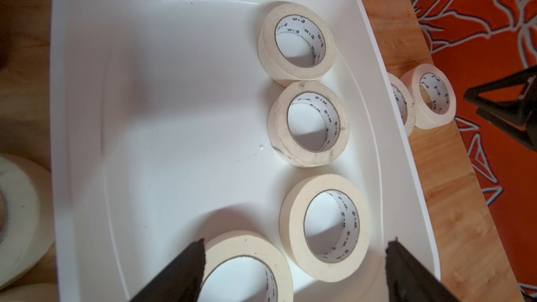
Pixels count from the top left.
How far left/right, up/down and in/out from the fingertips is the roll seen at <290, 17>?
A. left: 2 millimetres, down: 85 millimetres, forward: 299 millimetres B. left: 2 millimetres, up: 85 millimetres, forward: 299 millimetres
B
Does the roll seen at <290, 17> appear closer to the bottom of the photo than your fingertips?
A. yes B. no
B
